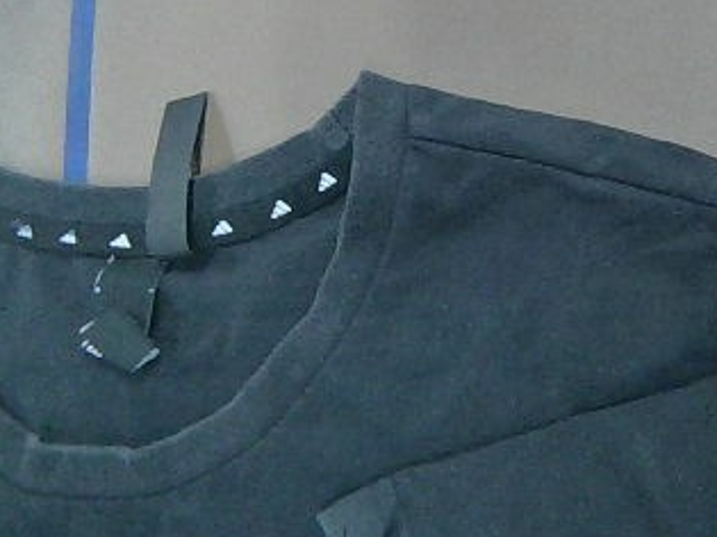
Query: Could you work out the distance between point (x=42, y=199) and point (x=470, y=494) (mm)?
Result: 180
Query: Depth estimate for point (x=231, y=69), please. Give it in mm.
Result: 350
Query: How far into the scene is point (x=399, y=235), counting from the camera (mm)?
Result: 306
